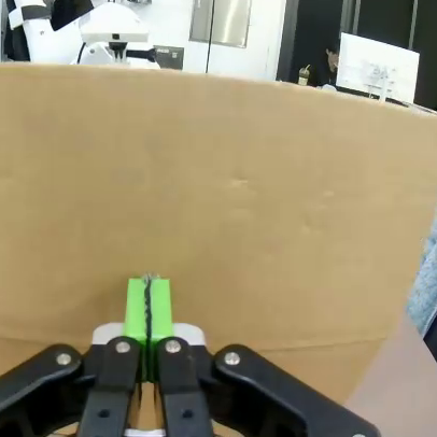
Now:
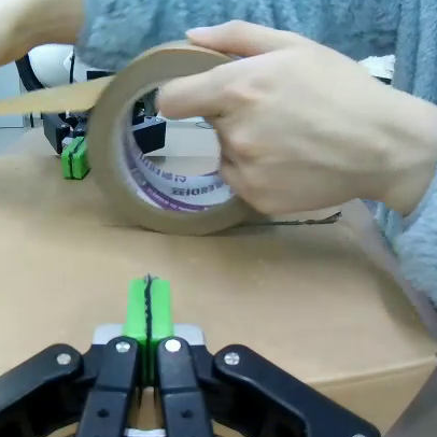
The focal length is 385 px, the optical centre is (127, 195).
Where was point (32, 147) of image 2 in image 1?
hidden
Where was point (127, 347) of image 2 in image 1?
on the gripper
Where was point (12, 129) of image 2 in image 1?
out of view
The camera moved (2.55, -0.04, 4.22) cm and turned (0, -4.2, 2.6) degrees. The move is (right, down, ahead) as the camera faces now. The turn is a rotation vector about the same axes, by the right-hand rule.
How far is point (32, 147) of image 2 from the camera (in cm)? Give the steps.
Match in image 1: hidden, so can't triangulate
Depth by eye ≈ 69.3 cm
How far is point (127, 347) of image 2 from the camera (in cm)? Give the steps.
Match in image 1: it moves with the camera, so can't triangulate
Depth by eye ≈ 10.5 cm
